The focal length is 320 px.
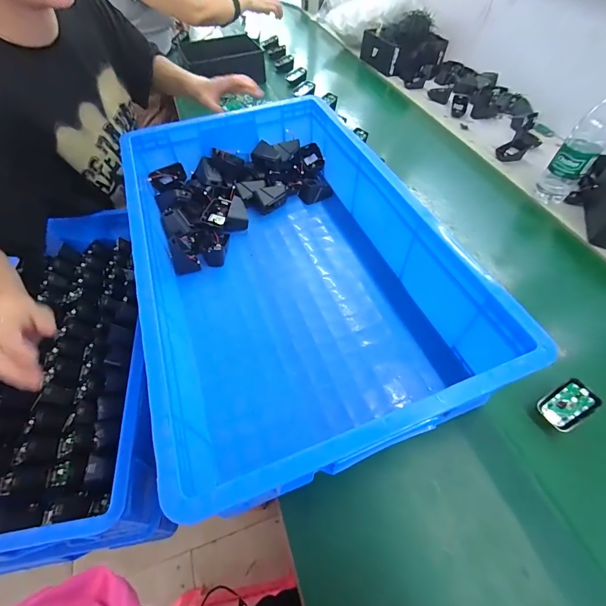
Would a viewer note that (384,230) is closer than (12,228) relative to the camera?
Yes

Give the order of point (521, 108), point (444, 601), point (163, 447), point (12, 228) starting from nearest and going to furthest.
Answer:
point (163, 447) < point (444, 601) < point (12, 228) < point (521, 108)

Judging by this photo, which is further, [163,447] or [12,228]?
[12,228]

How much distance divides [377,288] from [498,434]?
0.881 ft

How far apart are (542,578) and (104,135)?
997mm

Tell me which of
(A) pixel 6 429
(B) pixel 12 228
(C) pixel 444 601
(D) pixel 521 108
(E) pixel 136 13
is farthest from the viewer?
(E) pixel 136 13

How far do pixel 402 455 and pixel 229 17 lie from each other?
142.3 cm

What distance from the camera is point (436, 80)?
3.685 ft

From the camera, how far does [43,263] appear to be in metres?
0.739

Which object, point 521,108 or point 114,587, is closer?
point 114,587

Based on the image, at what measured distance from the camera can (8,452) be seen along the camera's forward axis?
0.530 metres

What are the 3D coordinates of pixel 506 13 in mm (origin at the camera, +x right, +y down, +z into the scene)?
(647, -919, 1027)

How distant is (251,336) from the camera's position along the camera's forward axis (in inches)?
19.88

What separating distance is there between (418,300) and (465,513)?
0.282 meters

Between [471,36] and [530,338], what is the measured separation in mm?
1278

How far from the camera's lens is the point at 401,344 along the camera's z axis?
488 mm

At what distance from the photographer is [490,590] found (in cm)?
33.3

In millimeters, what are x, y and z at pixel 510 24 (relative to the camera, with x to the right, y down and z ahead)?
(662, -889, 1033)

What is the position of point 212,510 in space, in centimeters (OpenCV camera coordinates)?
(-7.1, 16.2, 25.3)

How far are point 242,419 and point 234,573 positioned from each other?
785mm

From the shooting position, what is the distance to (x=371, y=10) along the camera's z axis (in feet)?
3.915

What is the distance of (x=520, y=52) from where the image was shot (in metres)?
1.039

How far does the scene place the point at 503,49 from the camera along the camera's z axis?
1.070 meters
